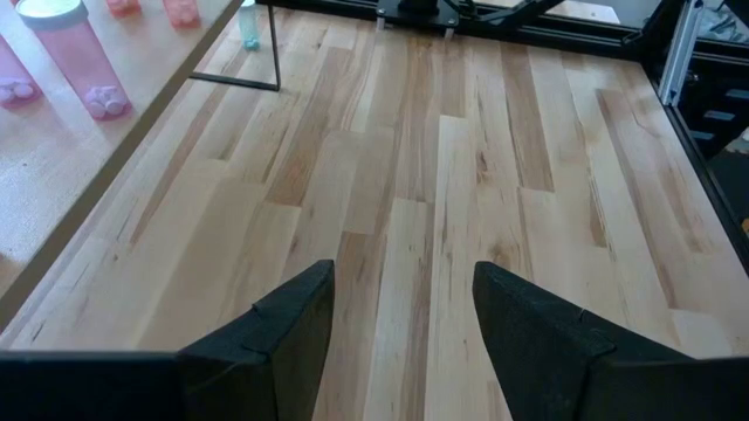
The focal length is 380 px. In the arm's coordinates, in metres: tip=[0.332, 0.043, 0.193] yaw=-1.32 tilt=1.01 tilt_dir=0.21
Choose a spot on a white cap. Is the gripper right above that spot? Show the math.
White cap: pixel (45, 19)
Going straight down, the gripper lands at: (370, 416)
Error right in the image ≈ -0.165 m
Error up in the image ≈ 0.125 m
Image right, in the arm's axes = (cos(yaw), sin(yaw)) = (cos(-1.32), sin(-1.32)) = (0.248, -0.969)
Image up, in the arm's axes = (-sin(yaw), cos(yaw)) = (0.969, 0.248)
Move = error right * image right + error up * image up = -0.165 * (0.248, -0.969) + 0.125 * (0.969, 0.248) = (0.080, 0.191) m
Target = tip + move = (0.332, 0.043) + (0.080, 0.191) = (0.412, 0.234) m
Distance to move = sqrt(0.080^2 + 0.191^2) = 0.207 m
Lined up (within 0.02 m)? 0.207 >= 0.02, so no
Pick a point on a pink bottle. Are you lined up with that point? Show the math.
Pink bottle: pixel (97, 91)
Going straight down, the gripper lands at: (370, 416)
Error right in the image ≈ -0.169 m
Error up in the image ≈ 0.134 m
Image right, in the arm's axes = (cos(yaw), sin(yaw)) = (cos(-1.32), sin(-1.32)) = (0.248, -0.969)
Image up, in the arm's axes = (-sin(yaw), cos(yaw)) = (0.969, 0.248)
Move = error right * image right + error up * image up = -0.169 * (0.248, -0.969) + 0.134 * (0.969, 0.248) = (0.088, 0.197) m
Target = tip + move = (0.332, 0.043) + (0.088, 0.197) = (0.420, 0.240) m
Distance to move = sqrt(0.088^2 + 0.197^2) = 0.216 m
Lined up (within 0.02 m)? 0.216 >= 0.02, so no
